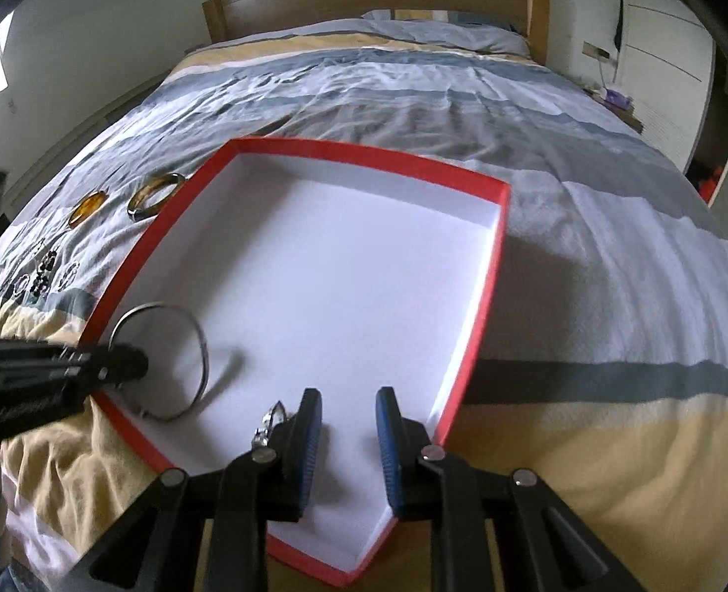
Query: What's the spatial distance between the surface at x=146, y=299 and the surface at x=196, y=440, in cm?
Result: 11.1 cm.
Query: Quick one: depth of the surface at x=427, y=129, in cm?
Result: 28.4 cm.
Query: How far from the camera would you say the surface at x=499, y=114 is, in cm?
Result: 32.5 cm.
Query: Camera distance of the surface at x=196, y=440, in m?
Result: 0.124 m.
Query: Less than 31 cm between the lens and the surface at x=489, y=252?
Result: Yep.
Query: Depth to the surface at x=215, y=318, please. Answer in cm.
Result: 16.5 cm.
